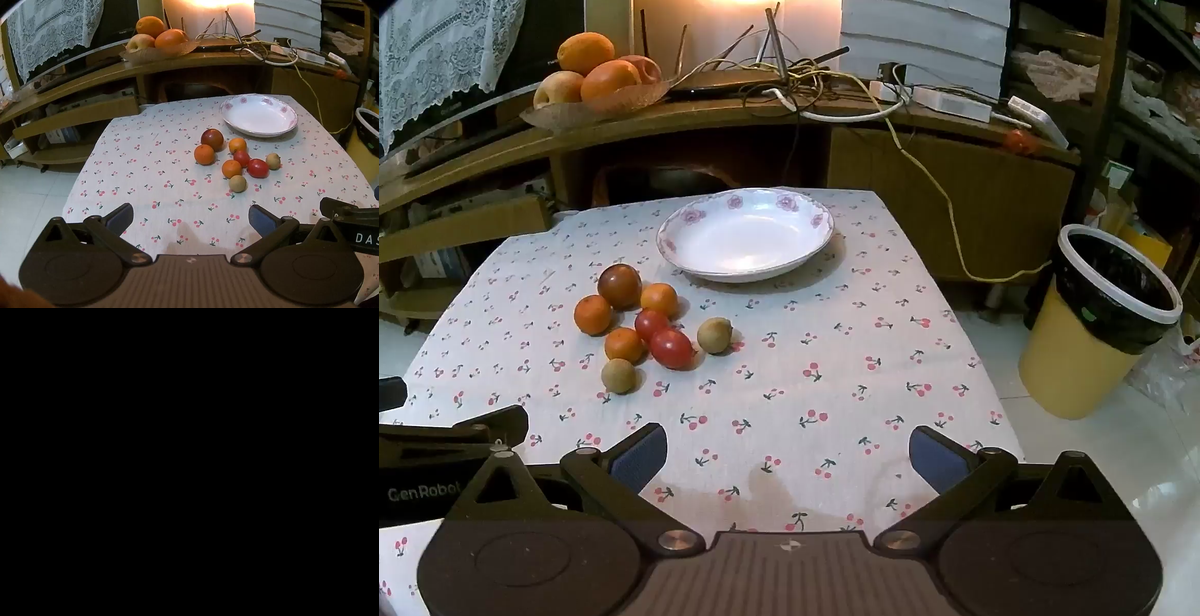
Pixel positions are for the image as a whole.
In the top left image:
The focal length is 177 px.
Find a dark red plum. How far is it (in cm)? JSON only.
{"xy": [212, 140], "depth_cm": 31.2}
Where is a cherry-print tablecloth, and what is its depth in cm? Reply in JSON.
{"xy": [147, 180], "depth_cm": 29.3}
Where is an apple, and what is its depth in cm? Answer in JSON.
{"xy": [139, 42], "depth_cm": 37.2}
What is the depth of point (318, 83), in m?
0.441
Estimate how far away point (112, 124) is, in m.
0.455
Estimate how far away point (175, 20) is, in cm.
61.7
